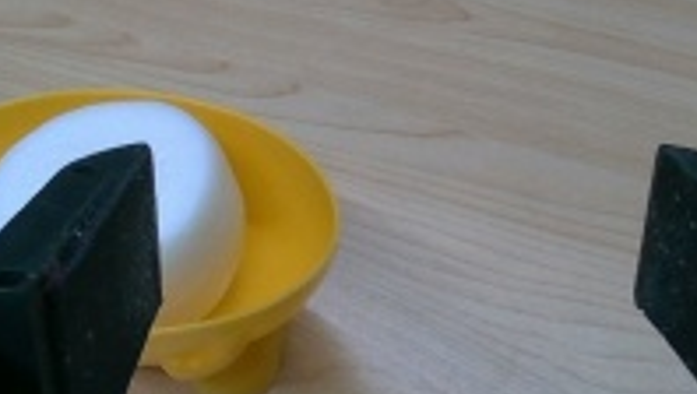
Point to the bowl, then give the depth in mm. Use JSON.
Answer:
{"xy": [290, 223], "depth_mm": 204}

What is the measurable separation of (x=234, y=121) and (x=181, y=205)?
3.7 centimetres

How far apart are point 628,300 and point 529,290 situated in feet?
0.093

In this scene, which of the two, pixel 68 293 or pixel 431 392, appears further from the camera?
pixel 431 392

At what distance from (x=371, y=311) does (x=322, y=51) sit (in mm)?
121

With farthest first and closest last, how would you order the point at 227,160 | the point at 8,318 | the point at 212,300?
the point at 227,160 → the point at 212,300 → the point at 8,318

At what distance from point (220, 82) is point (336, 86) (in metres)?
0.047

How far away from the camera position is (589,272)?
0.766ft

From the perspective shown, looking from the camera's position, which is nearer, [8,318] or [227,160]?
[8,318]

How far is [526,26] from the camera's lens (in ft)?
1.001

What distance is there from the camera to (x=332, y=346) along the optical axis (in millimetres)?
226

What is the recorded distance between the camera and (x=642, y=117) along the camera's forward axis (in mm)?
270

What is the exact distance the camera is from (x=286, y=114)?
0.287 meters

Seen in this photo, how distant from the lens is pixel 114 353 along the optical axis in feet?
0.271

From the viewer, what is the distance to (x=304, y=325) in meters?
0.231

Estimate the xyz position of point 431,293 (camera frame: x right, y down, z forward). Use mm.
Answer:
(25, 29, 234)

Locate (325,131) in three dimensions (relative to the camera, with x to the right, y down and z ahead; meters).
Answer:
(-0.008, -0.024, 0.280)

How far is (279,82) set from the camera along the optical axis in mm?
298
